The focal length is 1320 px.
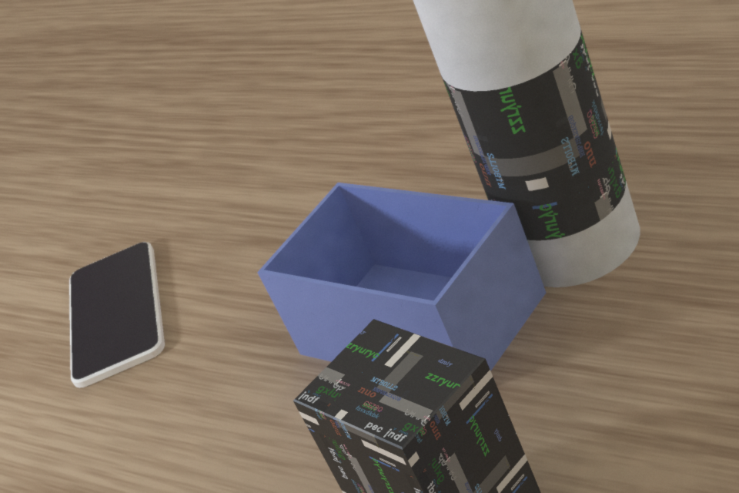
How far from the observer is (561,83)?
0.768 meters

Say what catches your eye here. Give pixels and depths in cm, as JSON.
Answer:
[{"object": "phone", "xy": [115, 315], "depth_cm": 99.5}]

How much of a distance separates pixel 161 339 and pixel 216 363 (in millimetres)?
58

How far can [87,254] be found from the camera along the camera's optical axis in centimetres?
109.7

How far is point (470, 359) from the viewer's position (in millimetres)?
634

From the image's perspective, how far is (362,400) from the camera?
638 mm

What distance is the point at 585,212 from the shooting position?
0.817 meters

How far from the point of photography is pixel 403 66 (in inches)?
45.55

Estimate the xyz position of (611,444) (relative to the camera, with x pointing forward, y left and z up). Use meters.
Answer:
(0.733, -0.135, -0.110)

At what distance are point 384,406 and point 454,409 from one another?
0.110 feet

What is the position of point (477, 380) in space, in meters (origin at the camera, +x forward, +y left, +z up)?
(0.631, -0.052, -0.064)

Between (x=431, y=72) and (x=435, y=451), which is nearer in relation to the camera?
(x=435, y=451)

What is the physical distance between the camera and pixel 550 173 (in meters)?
0.797

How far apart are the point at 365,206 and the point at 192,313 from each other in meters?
0.169

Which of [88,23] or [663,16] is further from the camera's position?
[88,23]

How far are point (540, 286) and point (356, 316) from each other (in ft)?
0.404

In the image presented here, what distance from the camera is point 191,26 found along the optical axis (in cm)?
138.9

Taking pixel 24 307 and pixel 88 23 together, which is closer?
pixel 24 307
